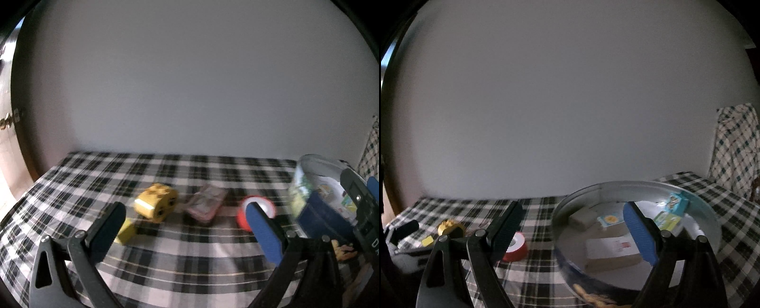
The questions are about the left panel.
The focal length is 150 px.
Input: For this photo, is the checked table at x=165, y=265 or the spot at pixel x=181, y=40 closer to the camera?
Output: the checked table at x=165, y=265
Input: For this photo, is the blurred flat packet at x=205, y=205 or the yellow toy block at x=156, y=205 closer to the camera?
Output: the yellow toy block
Input: For this photo, is the spot at pixel x=182, y=129 or the small yellow cube at x=127, y=233 closer to the camera?
Output: the small yellow cube at x=127, y=233
